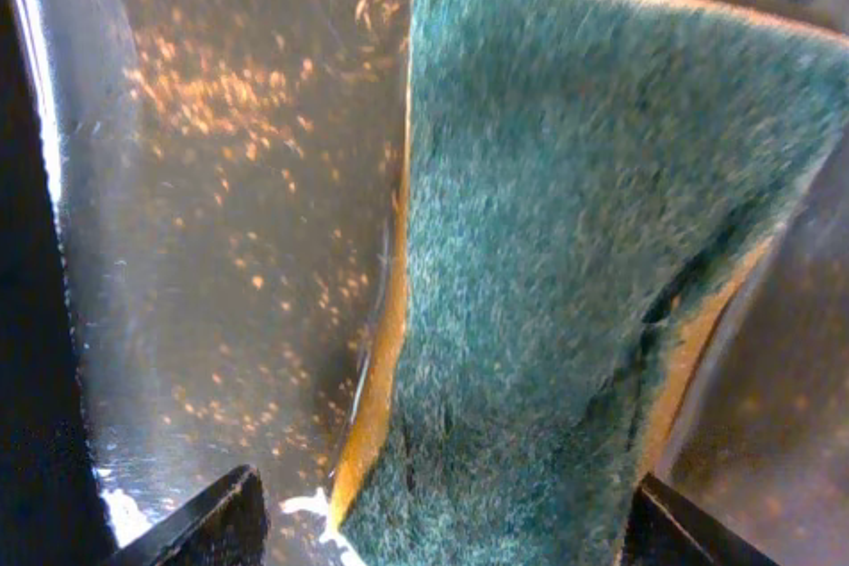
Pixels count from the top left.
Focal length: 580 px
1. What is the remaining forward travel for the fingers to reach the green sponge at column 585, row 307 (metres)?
approximately 0.010 m
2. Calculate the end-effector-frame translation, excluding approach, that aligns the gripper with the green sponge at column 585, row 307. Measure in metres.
right by 0.023 m, up by 0.030 m
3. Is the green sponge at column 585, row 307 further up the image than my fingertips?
yes
